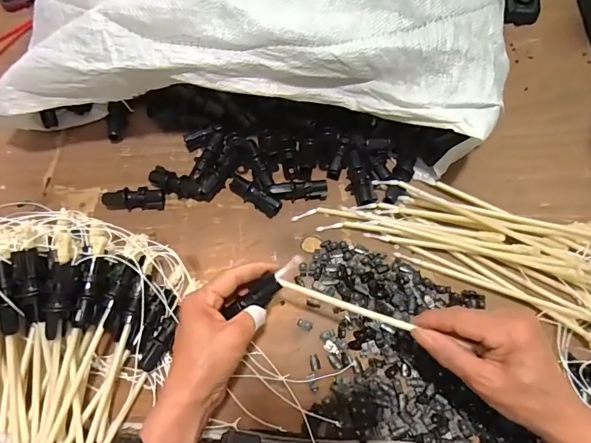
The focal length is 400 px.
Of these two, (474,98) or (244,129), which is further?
(244,129)

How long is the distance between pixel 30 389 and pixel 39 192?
0.226 m

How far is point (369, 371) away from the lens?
0.391m

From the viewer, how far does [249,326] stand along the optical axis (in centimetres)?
33.4

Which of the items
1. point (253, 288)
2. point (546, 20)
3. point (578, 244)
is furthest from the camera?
point (546, 20)

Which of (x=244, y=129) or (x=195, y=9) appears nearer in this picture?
(x=195, y=9)

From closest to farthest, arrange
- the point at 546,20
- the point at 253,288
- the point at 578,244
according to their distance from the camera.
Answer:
1. the point at 253,288
2. the point at 578,244
3. the point at 546,20

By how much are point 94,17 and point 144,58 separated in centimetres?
5.7

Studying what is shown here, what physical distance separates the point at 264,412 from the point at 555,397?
0.237 meters

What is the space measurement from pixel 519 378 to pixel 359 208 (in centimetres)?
23.1

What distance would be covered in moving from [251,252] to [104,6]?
0.275m

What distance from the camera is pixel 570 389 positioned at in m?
0.281

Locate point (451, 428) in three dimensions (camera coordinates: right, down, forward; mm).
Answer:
(143, 190, 370)

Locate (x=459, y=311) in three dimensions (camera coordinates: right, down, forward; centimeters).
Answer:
(12.4, 6.8, 30.5)

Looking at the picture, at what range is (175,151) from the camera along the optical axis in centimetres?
50.1

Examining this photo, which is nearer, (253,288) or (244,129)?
(253,288)

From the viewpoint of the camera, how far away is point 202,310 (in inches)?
13.06

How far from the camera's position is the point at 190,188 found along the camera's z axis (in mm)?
462

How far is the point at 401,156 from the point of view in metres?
0.480

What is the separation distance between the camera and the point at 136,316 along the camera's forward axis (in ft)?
1.256

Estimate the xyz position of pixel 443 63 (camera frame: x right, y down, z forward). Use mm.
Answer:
(145, -155, 395)

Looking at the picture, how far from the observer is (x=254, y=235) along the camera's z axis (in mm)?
456

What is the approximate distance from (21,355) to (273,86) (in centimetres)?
35.2
